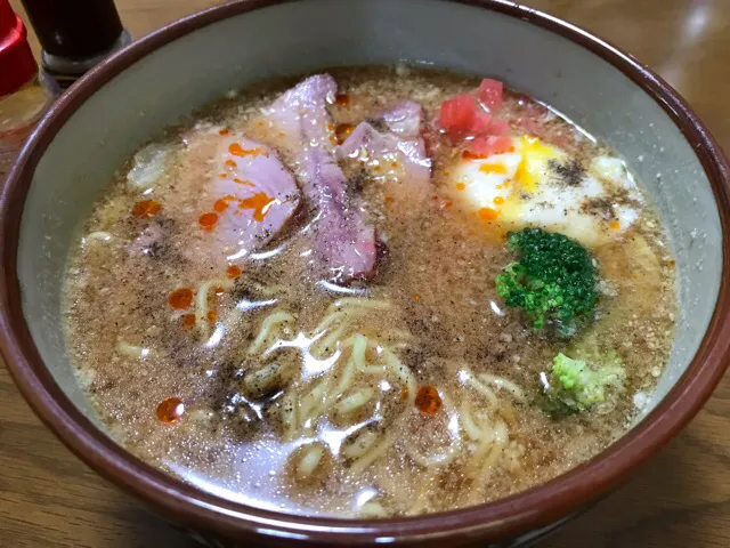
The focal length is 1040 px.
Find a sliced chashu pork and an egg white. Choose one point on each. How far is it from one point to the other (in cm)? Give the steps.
Sliced chashu pork: pixel (323, 179), depth ~ 30.6 cm
Egg white: pixel (544, 192), depth ~ 30.4 cm
Gap in the image plane ~ 6.5 cm
Depth gap = 30.6 - 30.4 = 0.2 cm
Straight-line distance = sqrt(gap in the image plane**2 + depth gap**2) = sqrt(6.5**2 + 0.2**2) = 6.5 cm
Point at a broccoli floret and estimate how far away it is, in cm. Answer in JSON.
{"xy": [550, 280], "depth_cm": 27.5}
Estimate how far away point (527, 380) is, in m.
0.27
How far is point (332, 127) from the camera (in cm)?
32.2
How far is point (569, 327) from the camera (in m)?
0.27
